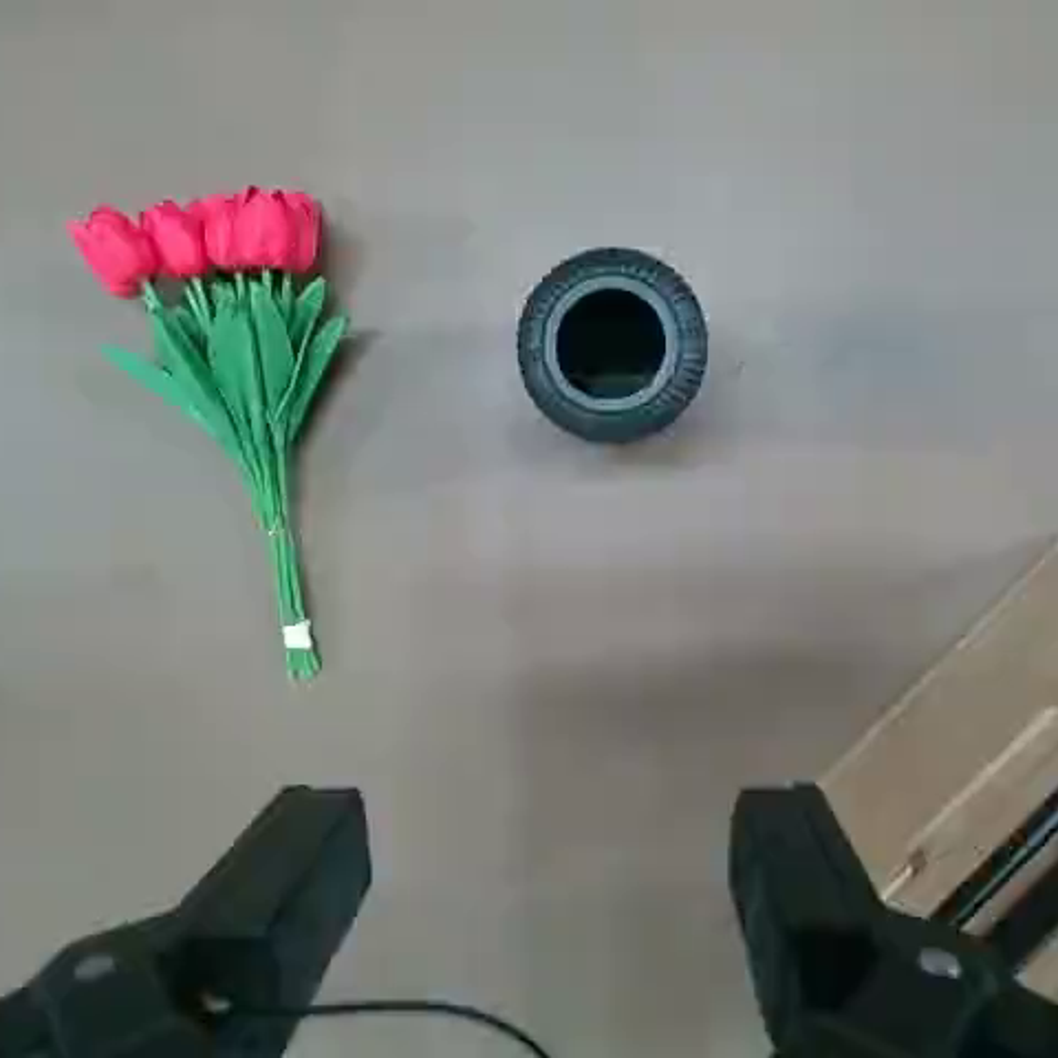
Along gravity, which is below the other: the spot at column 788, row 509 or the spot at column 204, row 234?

spot at column 788, row 509

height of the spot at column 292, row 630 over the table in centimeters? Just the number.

1.6

